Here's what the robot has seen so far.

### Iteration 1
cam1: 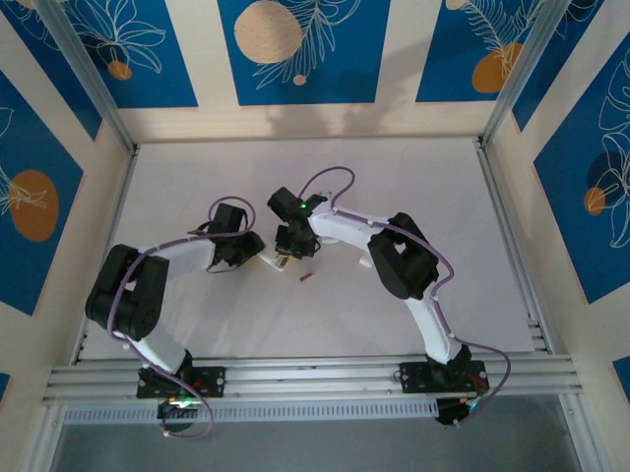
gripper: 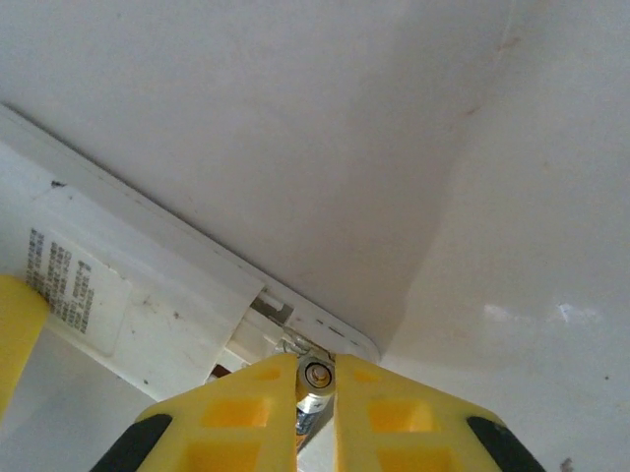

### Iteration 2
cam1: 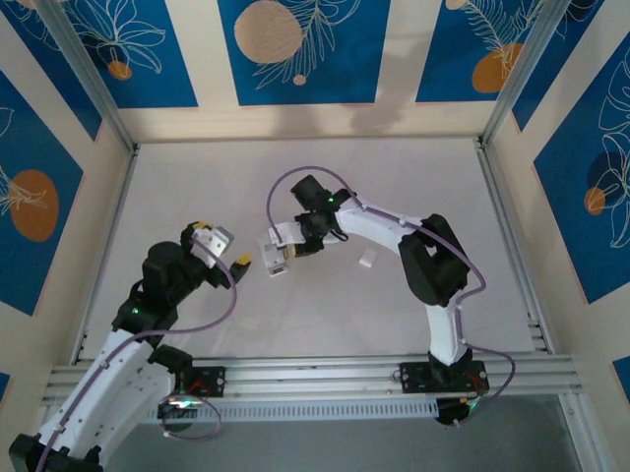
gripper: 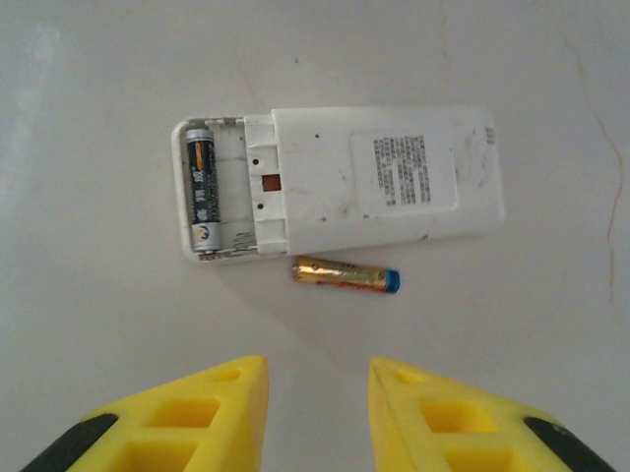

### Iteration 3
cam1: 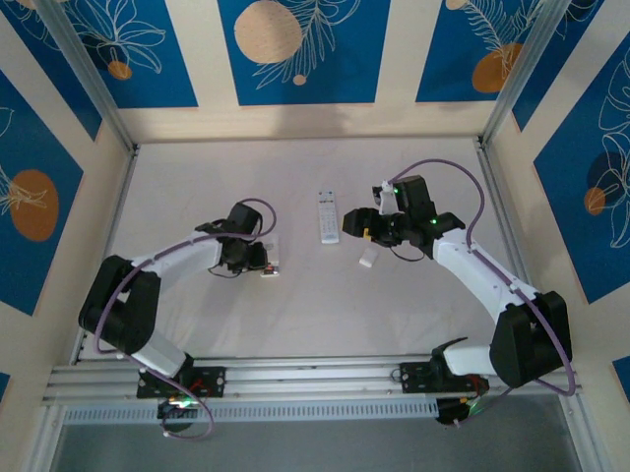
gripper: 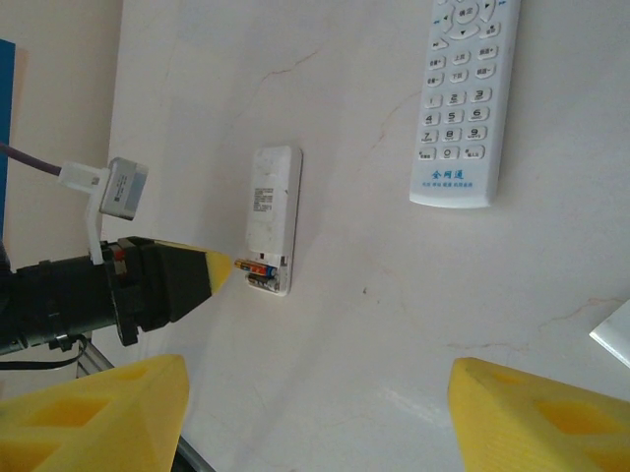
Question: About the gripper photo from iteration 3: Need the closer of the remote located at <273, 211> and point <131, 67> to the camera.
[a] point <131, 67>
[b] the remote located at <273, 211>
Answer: [b] the remote located at <273, 211>

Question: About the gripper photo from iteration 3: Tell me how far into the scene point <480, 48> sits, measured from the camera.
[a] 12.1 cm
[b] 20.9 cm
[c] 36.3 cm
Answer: [b] 20.9 cm

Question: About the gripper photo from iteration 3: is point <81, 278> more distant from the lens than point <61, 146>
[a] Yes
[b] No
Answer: [b] No

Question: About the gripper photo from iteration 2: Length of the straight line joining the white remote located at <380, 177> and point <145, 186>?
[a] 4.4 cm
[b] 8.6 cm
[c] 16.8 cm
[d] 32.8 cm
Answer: [b] 8.6 cm

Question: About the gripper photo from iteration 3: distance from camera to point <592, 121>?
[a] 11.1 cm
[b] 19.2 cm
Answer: [b] 19.2 cm

